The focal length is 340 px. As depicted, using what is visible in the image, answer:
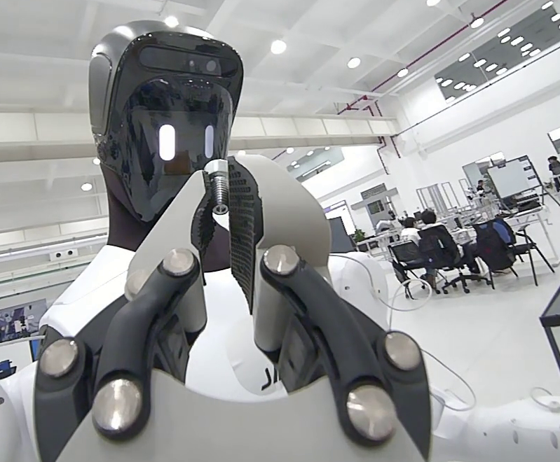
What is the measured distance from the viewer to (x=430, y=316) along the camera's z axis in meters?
4.156

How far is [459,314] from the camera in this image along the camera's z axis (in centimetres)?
387.9

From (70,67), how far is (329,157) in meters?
5.201

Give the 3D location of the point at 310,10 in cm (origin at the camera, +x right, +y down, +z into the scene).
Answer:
(42.9, -321.1, 450.8)

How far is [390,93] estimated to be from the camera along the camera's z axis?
7.639 meters

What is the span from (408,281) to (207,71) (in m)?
4.933

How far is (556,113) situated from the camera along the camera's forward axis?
19.702 ft

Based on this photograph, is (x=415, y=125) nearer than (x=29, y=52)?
No

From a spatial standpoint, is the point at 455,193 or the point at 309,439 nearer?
the point at 309,439

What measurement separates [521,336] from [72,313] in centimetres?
345.2

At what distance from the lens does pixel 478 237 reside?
13.403 feet

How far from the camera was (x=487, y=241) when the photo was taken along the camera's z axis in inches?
159.51

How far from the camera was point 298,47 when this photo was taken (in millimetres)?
5304

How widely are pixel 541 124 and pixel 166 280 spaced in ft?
26.375

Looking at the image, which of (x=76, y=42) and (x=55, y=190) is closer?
(x=76, y=42)

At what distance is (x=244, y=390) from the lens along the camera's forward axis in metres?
0.270

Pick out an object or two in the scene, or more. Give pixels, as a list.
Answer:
- bolt [217, 180]

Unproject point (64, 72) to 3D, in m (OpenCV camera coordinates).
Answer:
(-3.037, -2.178, 4.146)
